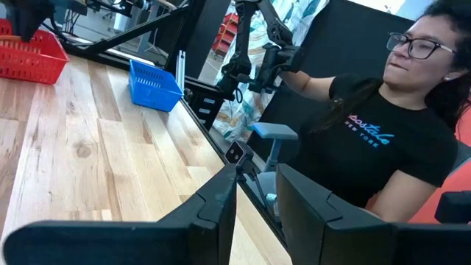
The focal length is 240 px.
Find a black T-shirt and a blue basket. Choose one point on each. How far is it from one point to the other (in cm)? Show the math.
Black T-shirt: at (390, 138), depth: about 53.3 cm
Blue basket: at (154, 89), depth: about 52.6 cm
Difference in the image plane: about 53.8 cm
Depth difference = 53.3 - 52.6 = 0.7 cm
Straight-line distance = sqrt(difference in the image plane^2 + depth difference^2) = sqrt(53.8^2 + 0.7^2) = 53.8 cm
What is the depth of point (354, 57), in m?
1.826
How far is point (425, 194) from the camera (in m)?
0.501
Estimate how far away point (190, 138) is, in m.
0.523
